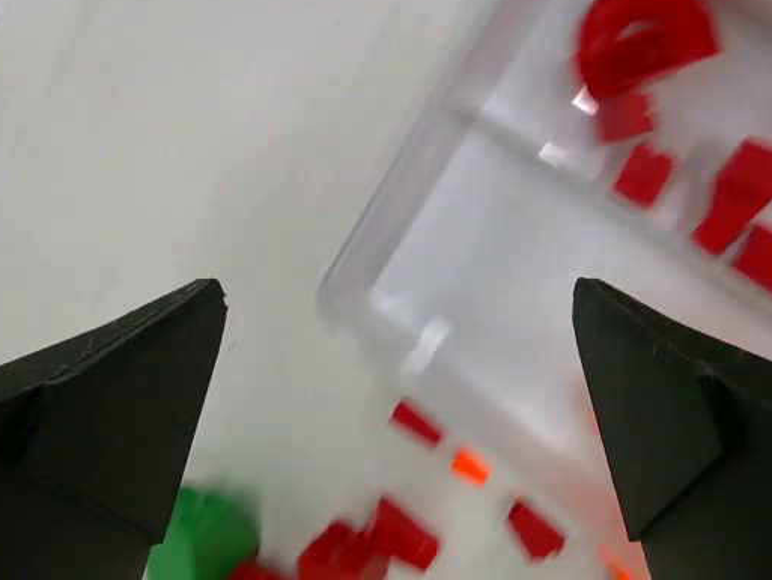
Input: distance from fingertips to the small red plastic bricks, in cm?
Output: 12.9
